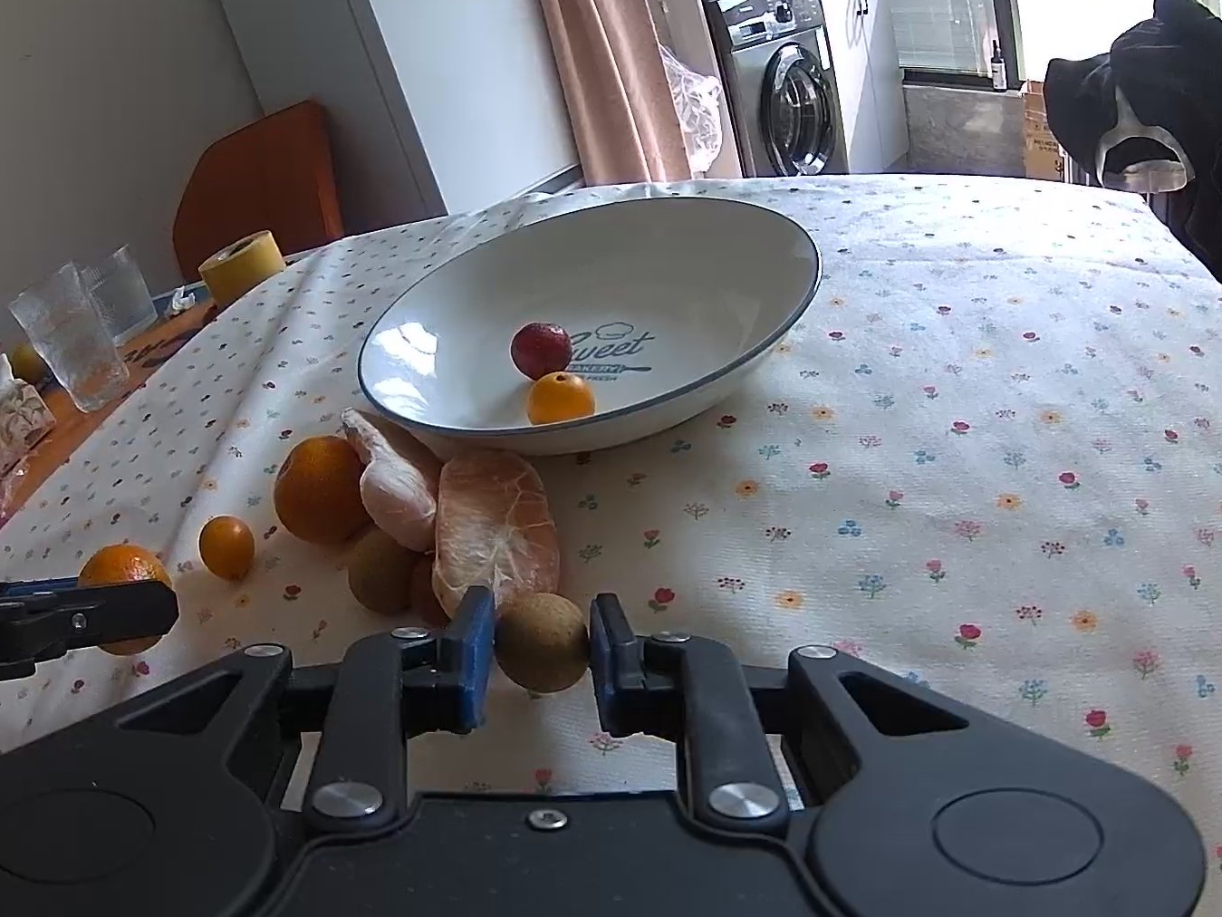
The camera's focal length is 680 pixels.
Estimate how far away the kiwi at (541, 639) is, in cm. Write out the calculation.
Actual size ≈ 2.0 cm
Edge pixels: (541, 593), (541, 692)
Size in the image = 692 − 593 = 99 px
Depth = focal length × actual size ÷ size in the image = 680 × 2.0 ÷ 99 = 13.7 cm
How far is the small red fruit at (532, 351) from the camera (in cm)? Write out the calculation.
Actual size ≈ 2.7 cm
Edge pixels: (512, 359), (570, 338)
Size in the image = √((570 − 512)² + (359 − 338)²) = 62 px
Depth = focal length × actual size ÷ size in the image = 680 × 2.7 ÷ 62 = 29.6 cm
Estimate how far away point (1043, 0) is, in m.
1.55
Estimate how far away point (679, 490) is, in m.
0.23
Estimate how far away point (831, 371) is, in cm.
25.8
